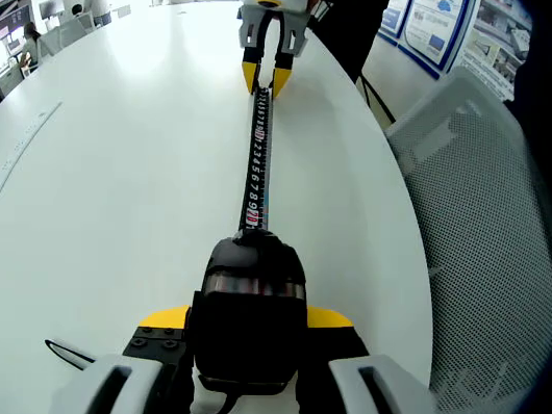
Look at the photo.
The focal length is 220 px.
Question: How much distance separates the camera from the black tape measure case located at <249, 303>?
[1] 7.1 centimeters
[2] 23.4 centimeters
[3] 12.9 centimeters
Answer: [1] 7.1 centimeters

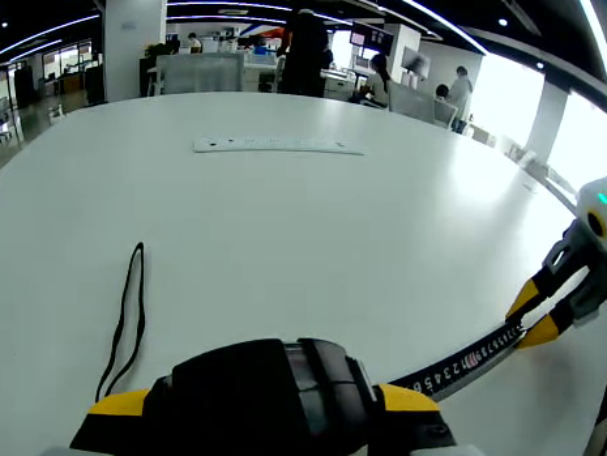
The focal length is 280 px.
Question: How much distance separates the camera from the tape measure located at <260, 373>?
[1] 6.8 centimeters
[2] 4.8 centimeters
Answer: [1] 6.8 centimeters

